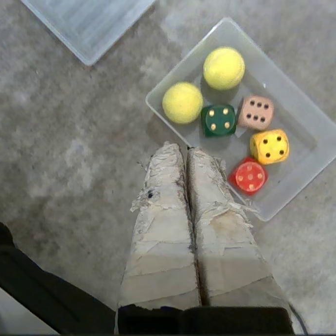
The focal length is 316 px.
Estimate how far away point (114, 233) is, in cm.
56.2
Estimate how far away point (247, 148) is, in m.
0.540
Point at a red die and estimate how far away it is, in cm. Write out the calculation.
Position in the image: (249, 175)
Edges: (238, 190), (259, 164)
Apparent span = √((259 - 238)² + (190 - 164)²) = 33 px
Actual span ≈ 5.2 cm
Distance = focal length × actual span / apparent span = 316 × 5.2 / 33 = 49.8 cm
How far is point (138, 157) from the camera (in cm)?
55.4
